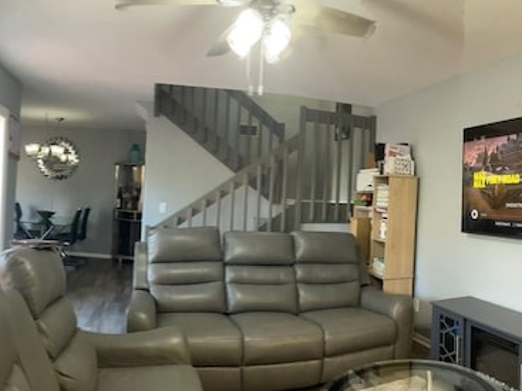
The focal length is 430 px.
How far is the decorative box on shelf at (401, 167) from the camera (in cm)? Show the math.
Edges: (383, 165), (415, 165)
True span ≈ 28.2 cm
Span in pixels = 415 − 383 = 32 px
Distance = focal length × true span / span in pixels = 430 × 28.2 / 32 = 378.9 cm
